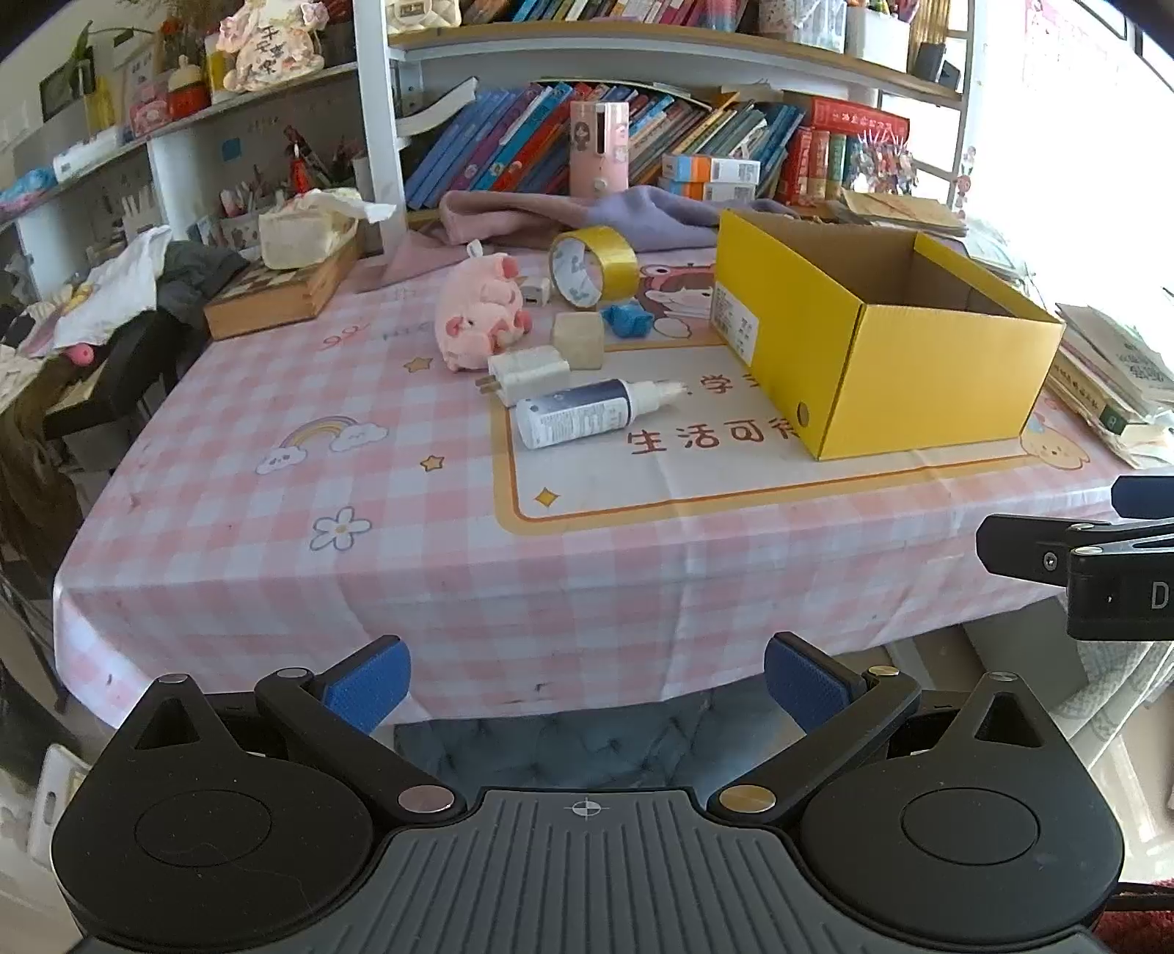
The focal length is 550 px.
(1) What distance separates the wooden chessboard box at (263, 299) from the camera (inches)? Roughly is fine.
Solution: Looks like 20 in.
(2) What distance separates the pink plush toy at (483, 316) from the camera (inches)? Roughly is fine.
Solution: Looks like 16 in.
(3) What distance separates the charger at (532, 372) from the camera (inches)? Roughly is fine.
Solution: Looks like 15 in.
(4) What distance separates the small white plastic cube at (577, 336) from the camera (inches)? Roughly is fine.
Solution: Looks like 17 in.
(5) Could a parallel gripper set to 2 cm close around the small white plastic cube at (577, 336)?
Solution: No.
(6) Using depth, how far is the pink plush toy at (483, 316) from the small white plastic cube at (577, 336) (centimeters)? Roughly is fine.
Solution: That's roughly 8 cm.
